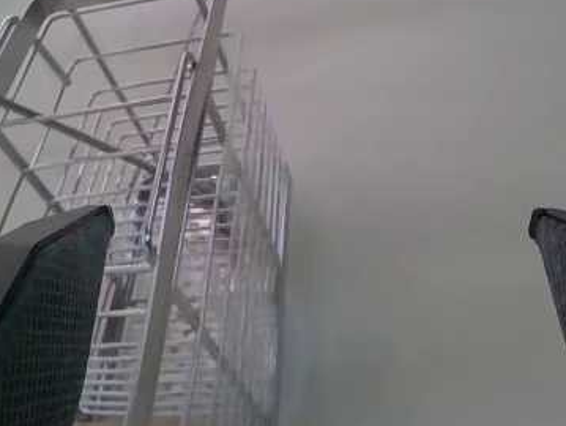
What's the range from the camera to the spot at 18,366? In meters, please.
0.068 m
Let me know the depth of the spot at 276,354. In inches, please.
11.2 in
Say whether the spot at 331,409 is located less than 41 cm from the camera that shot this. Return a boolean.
true
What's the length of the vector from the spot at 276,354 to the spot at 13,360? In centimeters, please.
22.5 cm
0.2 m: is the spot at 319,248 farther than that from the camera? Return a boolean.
true
